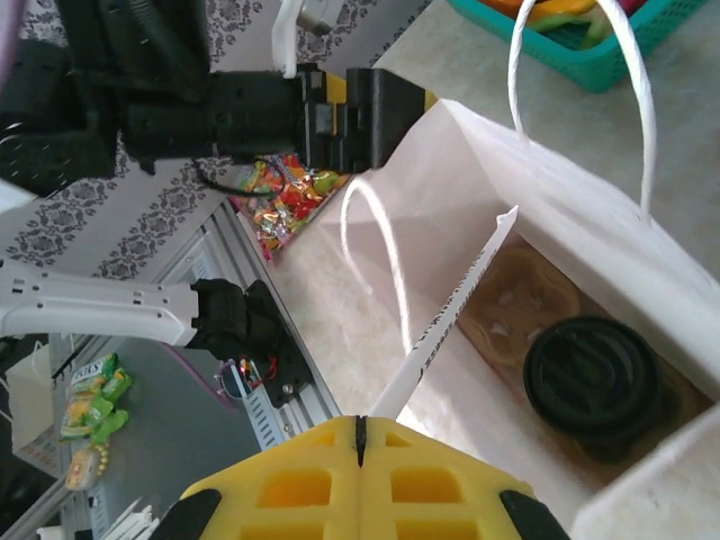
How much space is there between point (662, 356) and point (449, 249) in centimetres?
19.1

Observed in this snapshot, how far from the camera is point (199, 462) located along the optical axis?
2.112 ft

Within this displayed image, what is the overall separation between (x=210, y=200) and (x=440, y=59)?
46.2 centimetres

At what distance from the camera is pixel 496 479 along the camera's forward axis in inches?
2.60

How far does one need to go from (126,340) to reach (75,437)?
191 mm

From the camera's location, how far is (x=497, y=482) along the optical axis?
0.065 metres

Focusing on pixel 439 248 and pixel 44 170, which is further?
pixel 439 248

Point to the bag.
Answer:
(586, 214)

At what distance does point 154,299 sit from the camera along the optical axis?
0.488 meters

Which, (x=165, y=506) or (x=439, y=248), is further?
(x=165, y=506)

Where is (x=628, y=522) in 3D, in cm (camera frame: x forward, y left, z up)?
(36.3, -22.2, -20.5)

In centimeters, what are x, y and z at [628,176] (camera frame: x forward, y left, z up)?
(45.1, -27.6, 10.2)

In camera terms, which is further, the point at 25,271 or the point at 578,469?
the point at 25,271

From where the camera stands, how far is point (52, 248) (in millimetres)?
719

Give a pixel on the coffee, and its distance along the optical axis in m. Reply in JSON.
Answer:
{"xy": [590, 375], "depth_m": 0.308}

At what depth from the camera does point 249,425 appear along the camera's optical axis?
0.618 meters

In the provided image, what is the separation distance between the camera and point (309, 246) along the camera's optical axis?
0.666 metres

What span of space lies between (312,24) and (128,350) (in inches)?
29.79

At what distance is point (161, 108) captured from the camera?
26.7cm
